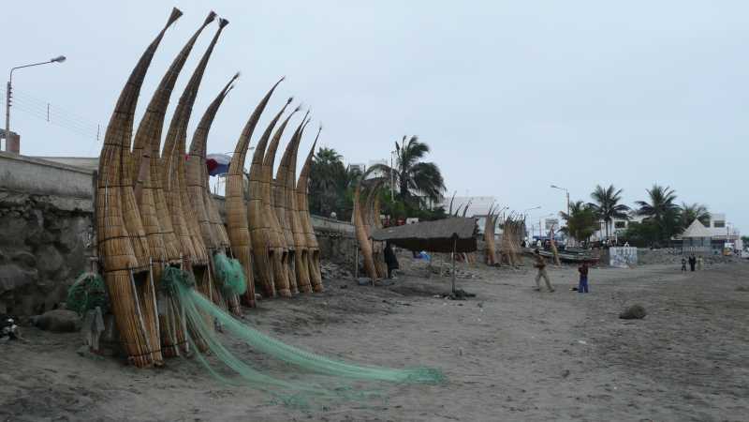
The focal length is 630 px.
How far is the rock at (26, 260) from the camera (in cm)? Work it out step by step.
Opposite edges: (12, 259), (35, 259)
Physical size ≈ 29.9 cm
Size in the image = 35 - 12 = 23 px
Depth = focal length × physical size / size in the image = 630 × 29.9 / 23 = 819.0 cm
